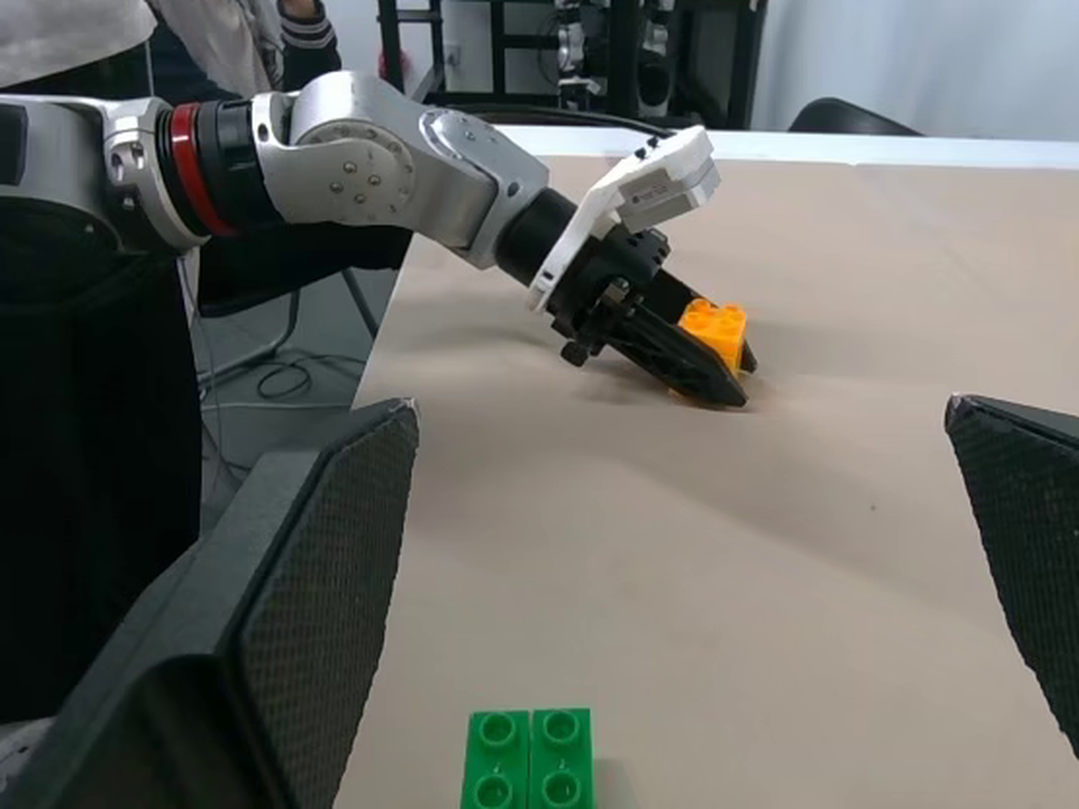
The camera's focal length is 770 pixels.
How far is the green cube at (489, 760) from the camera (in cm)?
18.6
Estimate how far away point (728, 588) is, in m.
0.276
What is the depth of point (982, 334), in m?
0.456
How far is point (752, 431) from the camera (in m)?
0.356
